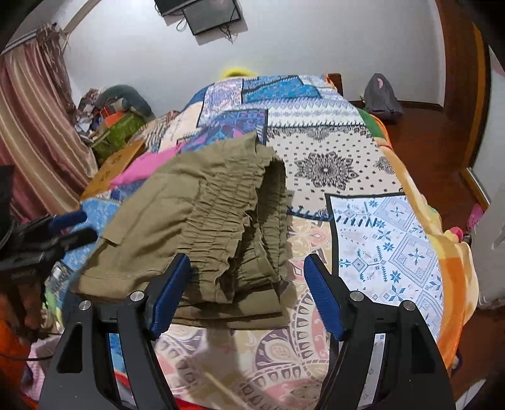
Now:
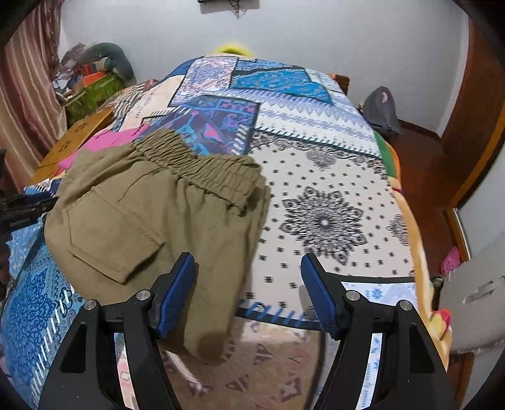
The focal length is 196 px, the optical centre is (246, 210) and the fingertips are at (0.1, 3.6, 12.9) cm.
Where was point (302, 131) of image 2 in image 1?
[301, 121]
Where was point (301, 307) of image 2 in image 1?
[314, 209]
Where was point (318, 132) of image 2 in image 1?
[313, 119]
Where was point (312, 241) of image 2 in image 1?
[318, 179]
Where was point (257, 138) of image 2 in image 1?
[270, 132]
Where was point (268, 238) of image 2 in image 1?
[287, 180]
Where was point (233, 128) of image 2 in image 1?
[252, 128]
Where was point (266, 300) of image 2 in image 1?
[290, 205]
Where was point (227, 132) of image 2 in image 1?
[249, 131]
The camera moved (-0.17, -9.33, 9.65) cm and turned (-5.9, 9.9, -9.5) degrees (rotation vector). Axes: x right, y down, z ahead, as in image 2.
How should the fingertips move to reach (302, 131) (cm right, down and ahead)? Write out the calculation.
Match in image 1: (301, 121)
Lens distortion: too large to triangulate
Depth by eye ≈ 29.4 cm
Right of the camera ≈ 9.2 cm
Down from the camera ≈ -13.0 cm
Offset = (right, down, depth) - fingertips = (9.2, -13.0, 29.4) - (0.1, 3.6, 12.9) = (9.1, -16.6, 16.5) cm
Would the fingertips close on that exact spot? no
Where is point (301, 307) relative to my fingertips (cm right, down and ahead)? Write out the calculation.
Match in image 1: (314, 209)
Lens distortion: too large to triangulate
Depth by eye ≈ 14.0 cm
Right of the camera ≈ 4.4 cm
Down from the camera ≈ 7.8 cm
Offset = (right, down, depth) - fingertips = (4.4, 7.8, 14.0) - (0.1, 3.6, 12.9) = (4.3, 4.2, 1.1) cm
Would the fingertips close on that exact spot? no
